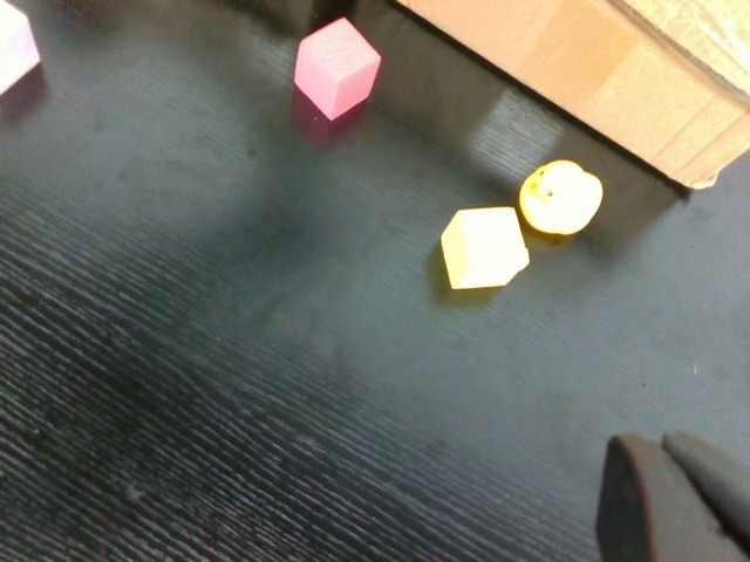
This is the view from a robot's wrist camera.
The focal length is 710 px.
Q: If every pixel's x is replaced by image width minus x, does the pink cube at 336,67 then sit to the left or right of the yellow cube at 485,252?
A: Right
Q: A cursor meant for the pink cube at 336,67 was placed on the yellow cube at 485,252 by mistake. Which direction, as seen in this photo, corrects it: right or left?
A: Left
